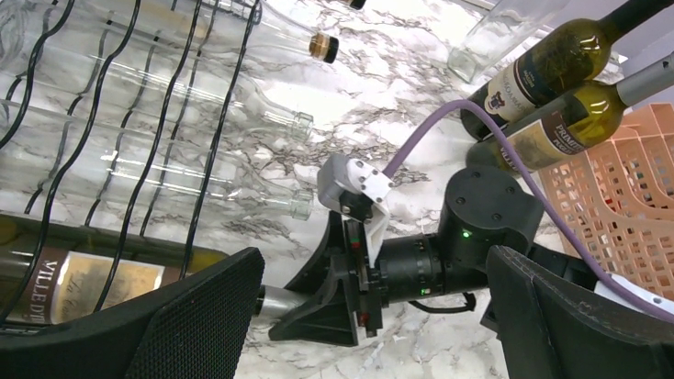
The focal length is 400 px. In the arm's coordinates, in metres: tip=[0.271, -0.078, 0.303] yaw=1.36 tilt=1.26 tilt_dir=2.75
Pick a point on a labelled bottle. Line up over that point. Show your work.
Labelled bottle: at (83, 273)
Spot straight below the gripper: (244, 311)
Gap right in the picture ~ -0.122 m
Gap up in the picture ~ 0.015 m
Picture right, in the arm's axes = (cos(yaw), sin(yaw)) = (cos(1.36), sin(1.36)) = (0.209, 0.978)
Picture up, in the arm's axes = (-sin(yaw), cos(yaw)) = (-0.978, 0.209)
Move = gap right * picture right + gap up * picture up = -0.122 * (0.209, 0.978) + 0.015 * (-0.978, 0.209) = (-0.040, -0.116) m
Goal = tip + move = (0.271, -0.078) + (-0.040, -0.116) = (0.231, -0.194) m
Length of the move = sqrt((-0.040)**2 + (-0.116)**2) = 0.123 m
Already lined up (within 0.02 m)? 0.123 >= 0.02, so no
